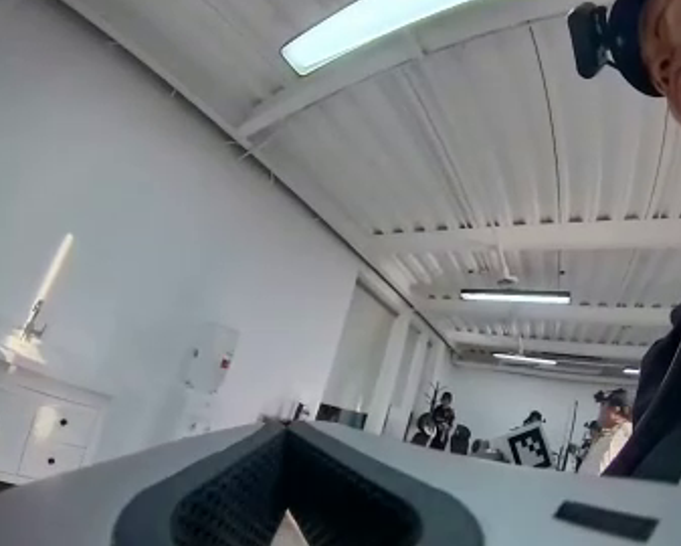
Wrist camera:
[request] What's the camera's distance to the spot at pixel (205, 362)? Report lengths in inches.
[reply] Around 70.4 in
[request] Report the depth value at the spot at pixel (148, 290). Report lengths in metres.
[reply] Around 1.813 m
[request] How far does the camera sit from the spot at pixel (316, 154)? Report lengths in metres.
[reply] Around 2.570 m
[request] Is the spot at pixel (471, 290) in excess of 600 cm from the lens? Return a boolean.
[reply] False
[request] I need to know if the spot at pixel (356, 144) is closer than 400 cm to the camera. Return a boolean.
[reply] True
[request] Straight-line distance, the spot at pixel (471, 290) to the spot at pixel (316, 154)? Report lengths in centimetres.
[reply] Around 238.7 cm
